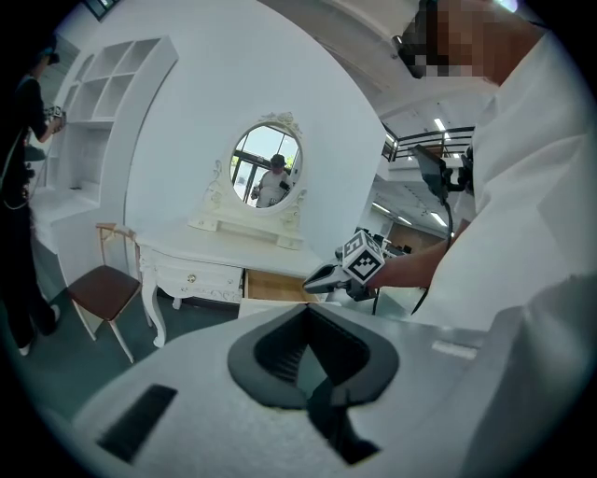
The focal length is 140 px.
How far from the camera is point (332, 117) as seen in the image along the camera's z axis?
87.0 cm

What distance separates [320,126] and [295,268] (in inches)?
39.35

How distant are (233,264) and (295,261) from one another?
1.107 ft

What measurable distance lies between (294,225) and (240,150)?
24.96 inches

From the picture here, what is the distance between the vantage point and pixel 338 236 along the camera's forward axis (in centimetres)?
121.2

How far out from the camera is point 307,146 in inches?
34.91

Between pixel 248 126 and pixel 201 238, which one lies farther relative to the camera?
pixel 248 126

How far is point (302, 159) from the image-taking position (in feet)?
2.982

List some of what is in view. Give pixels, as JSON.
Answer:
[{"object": "round mirror", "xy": [265, 168]}]

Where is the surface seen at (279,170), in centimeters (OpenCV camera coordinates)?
(-15.7, -47.2, 91.8)

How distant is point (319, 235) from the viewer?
3.743ft

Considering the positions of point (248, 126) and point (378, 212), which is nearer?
point (248, 126)

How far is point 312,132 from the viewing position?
0.863 metres

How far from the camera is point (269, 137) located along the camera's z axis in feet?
2.694

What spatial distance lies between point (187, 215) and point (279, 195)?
63.1cm

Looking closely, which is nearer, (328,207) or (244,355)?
(244,355)

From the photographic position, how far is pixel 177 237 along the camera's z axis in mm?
534

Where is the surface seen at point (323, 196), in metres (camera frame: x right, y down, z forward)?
(0.163, -0.319, 1.048)
